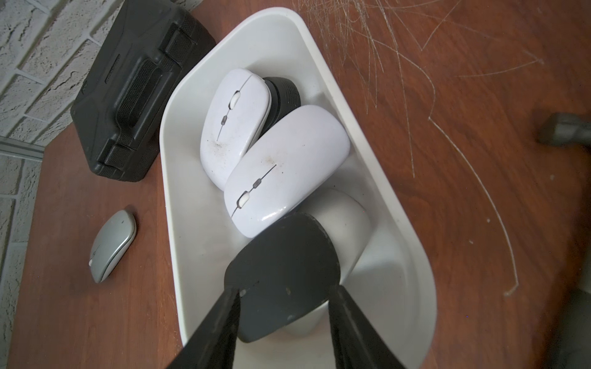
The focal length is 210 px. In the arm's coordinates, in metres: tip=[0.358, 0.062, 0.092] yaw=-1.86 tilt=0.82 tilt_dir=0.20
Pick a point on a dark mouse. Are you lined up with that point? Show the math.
Dark mouse: at (281, 265)
Going straight down, the gripper lands at: (309, 285)
Offset right in the picture ≈ -0.018 m
Offset up in the picture ≈ 0.009 m
Picture right, in the arm's axes = (cos(yaw), sin(yaw)) = (cos(-1.86), sin(-1.86)) = (-0.285, -0.958)
Picture up, in the arm's axes = (-sin(yaw), cos(yaw)) = (0.958, -0.285)
Move = offset right × picture right + offset up × picture up = -0.018 × (-0.285, -0.958) + 0.009 × (0.958, -0.285) = (0.014, 0.015) m
Target = tip + move = (0.358, 0.062) + (0.014, 0.015) = (0.372, 0.077) m
Length of the move = √(0.014² + 0.015²) = 0.021 m
Lined up (within 0.02 m)? 0.021 ≥ 0.02, so no
